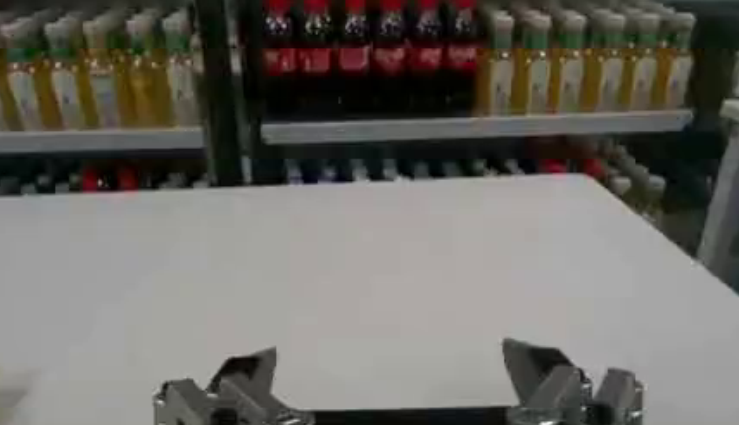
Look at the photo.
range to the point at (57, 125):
1.13 meters
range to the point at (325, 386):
0.36 meters
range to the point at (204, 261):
0.51 meters
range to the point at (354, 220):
0.58 meters
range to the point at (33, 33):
1.10 meters
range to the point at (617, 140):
1.41 meters
